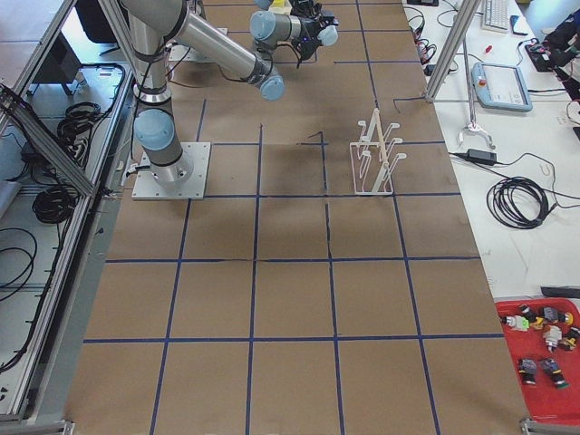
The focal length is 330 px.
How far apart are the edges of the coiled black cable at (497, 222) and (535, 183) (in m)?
0.23
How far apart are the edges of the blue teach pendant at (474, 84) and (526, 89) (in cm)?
22.5
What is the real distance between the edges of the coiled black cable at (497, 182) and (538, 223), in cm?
19.7
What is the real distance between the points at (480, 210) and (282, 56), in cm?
107.9
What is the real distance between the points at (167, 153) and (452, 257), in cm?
97.0
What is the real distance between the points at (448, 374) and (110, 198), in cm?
206.3
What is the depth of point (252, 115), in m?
1.38
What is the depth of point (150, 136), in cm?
101.7
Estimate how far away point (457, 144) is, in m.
1.39
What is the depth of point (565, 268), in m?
1.11
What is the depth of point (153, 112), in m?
1.05
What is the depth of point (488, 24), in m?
1.77
